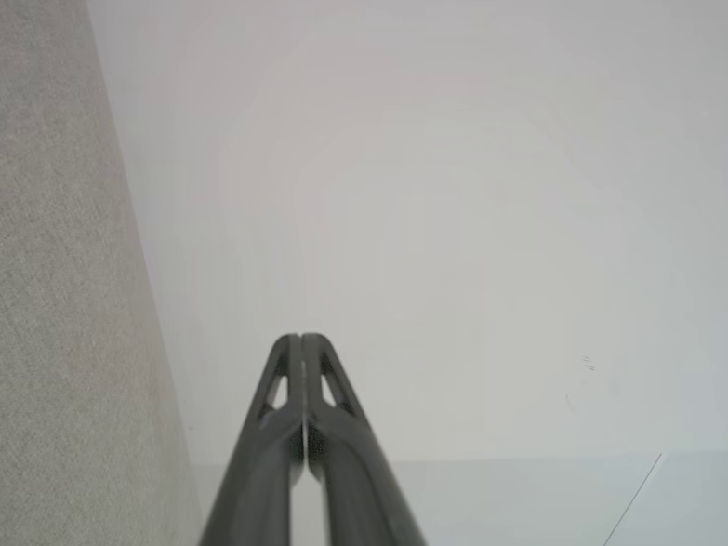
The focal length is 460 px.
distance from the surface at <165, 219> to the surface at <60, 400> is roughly 38.1 centimetres
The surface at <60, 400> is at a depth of 23.5 centimetres.
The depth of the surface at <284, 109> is 51.4 centimetres.
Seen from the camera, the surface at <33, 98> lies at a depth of 21.9 centimetres.
